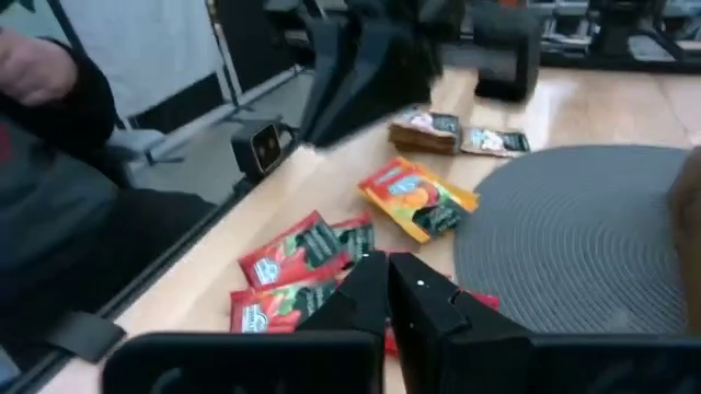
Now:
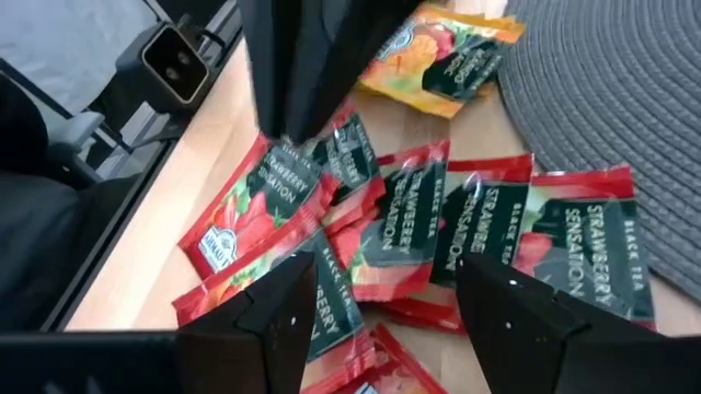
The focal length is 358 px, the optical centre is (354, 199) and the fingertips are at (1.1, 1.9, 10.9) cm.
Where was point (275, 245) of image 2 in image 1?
[303, 280]
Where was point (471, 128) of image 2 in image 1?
[431, 253]
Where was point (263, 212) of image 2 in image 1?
[301, 259]
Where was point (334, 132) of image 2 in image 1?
[355, 228]
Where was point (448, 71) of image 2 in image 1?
[429, 215]
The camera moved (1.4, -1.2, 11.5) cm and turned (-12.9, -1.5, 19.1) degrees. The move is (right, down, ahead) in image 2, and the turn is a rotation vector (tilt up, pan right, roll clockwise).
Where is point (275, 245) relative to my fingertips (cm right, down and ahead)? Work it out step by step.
In image 1: (303, 280)
Lens distortion: small
With the camera's turn undone = (303, 280) rotated by (12.9, 1.5, -19.1) degrees = (329, 210)
Parallax in x = 329 - 275 = 54 px
Pixels from centre = 329 - 354 = -25 px
Depth = (focal length × move right - pixels from centre × move ahead) / parallax = (358 × 1.4 - (-25) × 11.5) / 54 = (501.2 - (-287.5)) / 54 = 788.7 / 54 = 14.6 cm
Right of the camera = (x - centre x) × depth / focal length = (275 - 354) × 14.6 / 358 = -3.2 cm
Down from the camera = (y - centre y) × depth / focal length = (245 - 199) × 14.6 / 358 = 1.9 cm
Offset = (right, down, depth) - fingertips = (-3.2, 1.9, 14.6) - (1.1, 1.9, 10.9) = (-4.3, 0.0, 3.7) cm
Between the fingers? no
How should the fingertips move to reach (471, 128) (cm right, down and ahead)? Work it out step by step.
In image 1: (431, 253)
Lens distortion: small
With the camera's turn undone = (431, 253) rotated by (12.9, 1.5, -19.1) degrees = (441, 144)
Parallax in x = 441 - 471 = -30 px
Pixels from centre = 441 - 354 = 87 px
Depth = (focal length × move right - pixels from centre × move ahead) / parallax = (358 × 1.4 - 87 × 11.5) / (-30) = (501.2 - 1000.5) / (-30) = -499.3 / (-30) = 16.6 cm
Right of the camera = (x - centre x) × depth / focal length = (471 - 354) × 16.6 / 358 = 5.4 cm
Down from the camera = (y - centre y) × depth / focal length = (128 - 199) × 16.6 / 358 = -3.3 cm
Offset = (right, down, depth) - fingertips = (5.4, -3.3, 16.6) - (1.1, 1.9, 10.9) = (4.3, -5.2, 5.7) cm
Between the fingers? no
